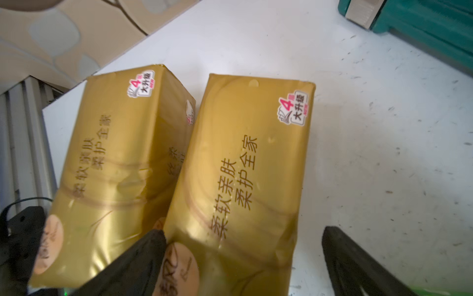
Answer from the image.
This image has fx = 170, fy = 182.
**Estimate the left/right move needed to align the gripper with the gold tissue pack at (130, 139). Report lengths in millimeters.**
Roughly 80 millimetres left.

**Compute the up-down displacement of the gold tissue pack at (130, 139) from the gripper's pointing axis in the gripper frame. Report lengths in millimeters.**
Moving 38 millimetres up aligns it.

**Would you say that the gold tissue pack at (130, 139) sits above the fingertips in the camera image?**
Yes.

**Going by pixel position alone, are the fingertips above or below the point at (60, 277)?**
In the frame, the fingertips are above the point at (60, 277).

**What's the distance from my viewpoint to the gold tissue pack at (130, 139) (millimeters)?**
I'd estimate 120 millimetres.

